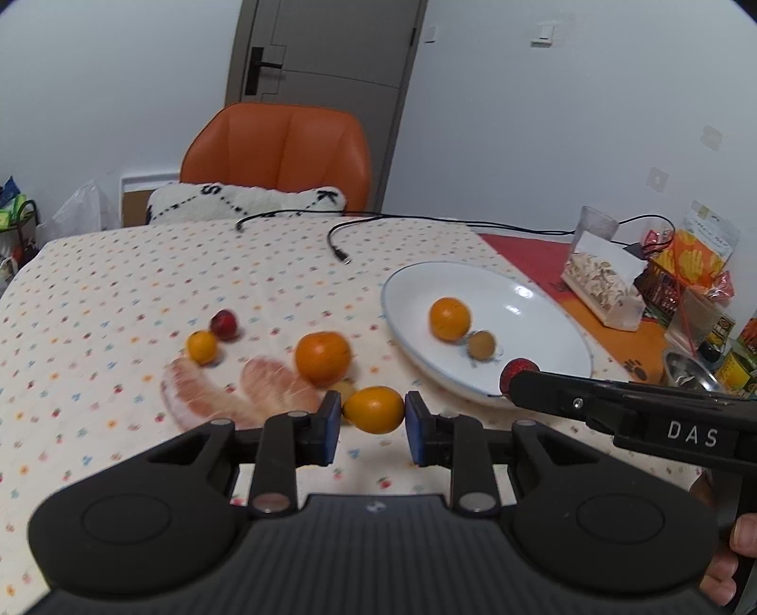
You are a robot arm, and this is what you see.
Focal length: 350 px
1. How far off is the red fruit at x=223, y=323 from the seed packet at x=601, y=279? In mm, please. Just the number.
496
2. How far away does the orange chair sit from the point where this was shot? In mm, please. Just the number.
804
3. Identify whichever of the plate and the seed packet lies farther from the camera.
seed packet
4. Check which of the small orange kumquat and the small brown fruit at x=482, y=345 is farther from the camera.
small brown fruit
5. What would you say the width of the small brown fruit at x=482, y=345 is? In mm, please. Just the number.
26
